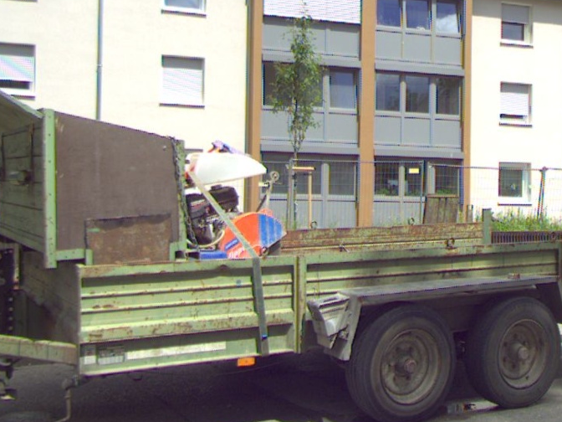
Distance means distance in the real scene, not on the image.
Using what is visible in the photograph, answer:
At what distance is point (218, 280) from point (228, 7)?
20748 millimetres

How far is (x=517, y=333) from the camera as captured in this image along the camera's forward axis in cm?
580

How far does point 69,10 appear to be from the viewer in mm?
23434

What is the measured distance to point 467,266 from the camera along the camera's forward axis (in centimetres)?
583

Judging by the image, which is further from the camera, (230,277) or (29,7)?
(29,7)

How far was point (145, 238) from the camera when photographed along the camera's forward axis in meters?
4.78

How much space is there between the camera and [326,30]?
25215 millimetres

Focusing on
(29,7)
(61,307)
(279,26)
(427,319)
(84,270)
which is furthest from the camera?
(279,26)

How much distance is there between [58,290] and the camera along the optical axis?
499 cm

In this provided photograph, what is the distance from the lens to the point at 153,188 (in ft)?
15.8

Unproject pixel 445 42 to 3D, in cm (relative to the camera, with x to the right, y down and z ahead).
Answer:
(535, -527, 2634)

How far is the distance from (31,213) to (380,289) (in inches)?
83.5

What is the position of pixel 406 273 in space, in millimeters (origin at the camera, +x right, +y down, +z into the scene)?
(864, 407, 5574)

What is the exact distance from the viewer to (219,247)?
6.09 meters

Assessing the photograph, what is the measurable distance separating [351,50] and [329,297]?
69.0 ft

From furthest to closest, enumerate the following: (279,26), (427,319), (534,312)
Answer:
(279,26)
(534,312)
(427,319)

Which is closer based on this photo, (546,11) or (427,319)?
(427,319)

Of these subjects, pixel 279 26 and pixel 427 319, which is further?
pixel 279 26

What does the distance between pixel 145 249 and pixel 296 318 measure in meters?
1.02

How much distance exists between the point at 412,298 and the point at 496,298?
2.04ft

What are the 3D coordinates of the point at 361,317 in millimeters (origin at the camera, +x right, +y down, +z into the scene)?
(510, 643, 5150)

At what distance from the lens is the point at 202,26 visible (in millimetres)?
24464

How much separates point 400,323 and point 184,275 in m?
1.41
